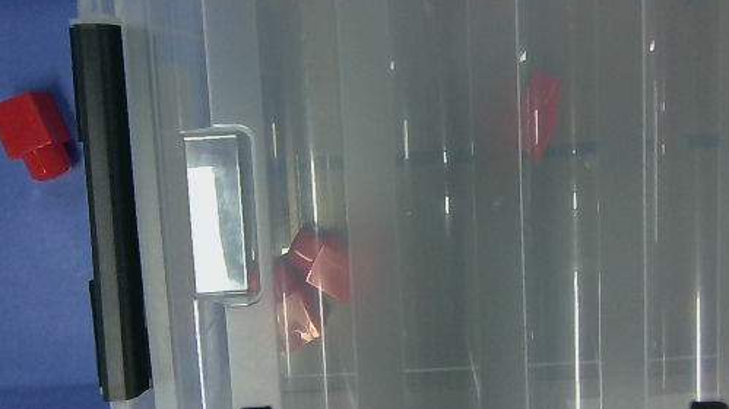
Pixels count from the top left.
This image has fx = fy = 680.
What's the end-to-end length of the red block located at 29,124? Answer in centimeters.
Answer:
5.8 cm
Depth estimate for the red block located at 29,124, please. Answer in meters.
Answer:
0.448 m
